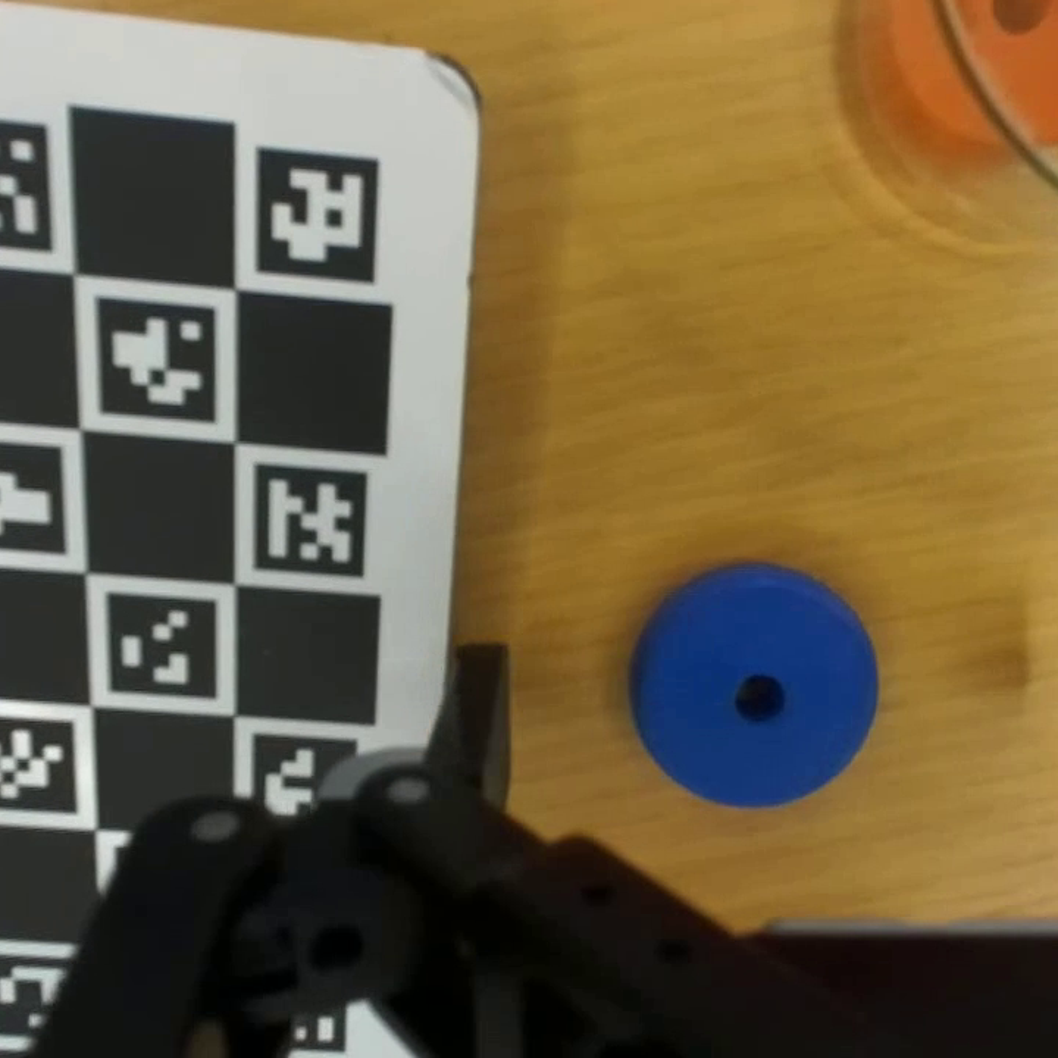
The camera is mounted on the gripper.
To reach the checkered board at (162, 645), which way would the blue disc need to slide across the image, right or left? Left
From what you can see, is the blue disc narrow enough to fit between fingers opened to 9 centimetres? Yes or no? Yes
